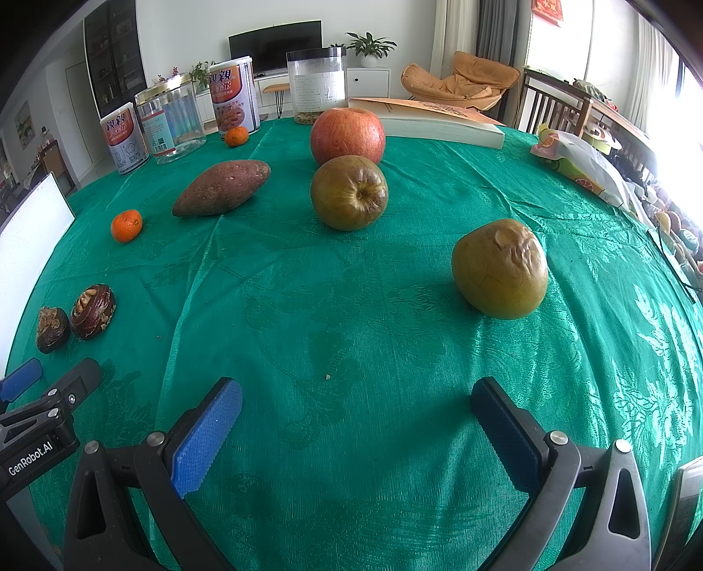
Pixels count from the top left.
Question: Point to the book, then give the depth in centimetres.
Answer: (439, 120), 26 cm

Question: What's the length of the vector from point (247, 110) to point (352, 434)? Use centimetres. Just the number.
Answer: 39

